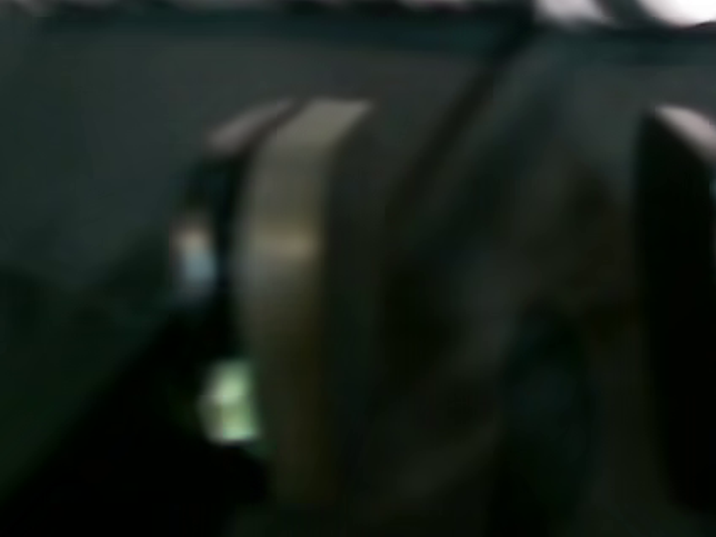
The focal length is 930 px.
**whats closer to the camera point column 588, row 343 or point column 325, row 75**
point column 588, row 343

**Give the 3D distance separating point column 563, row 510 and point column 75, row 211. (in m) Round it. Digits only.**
0.16

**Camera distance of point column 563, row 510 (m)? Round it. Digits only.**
0.20

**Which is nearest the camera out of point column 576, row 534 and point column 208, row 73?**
point column 576, row 534

